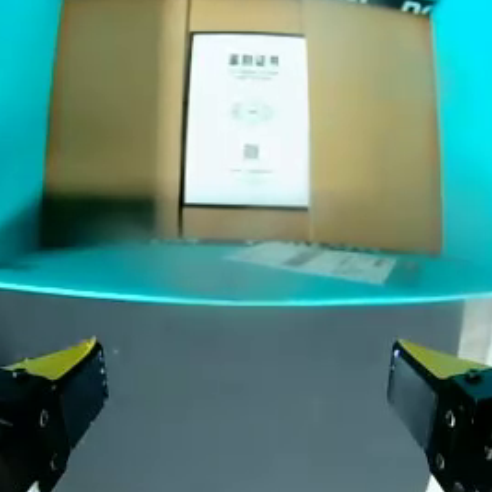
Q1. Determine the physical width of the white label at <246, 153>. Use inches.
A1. 4.4

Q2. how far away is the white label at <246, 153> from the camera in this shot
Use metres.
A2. 0.346

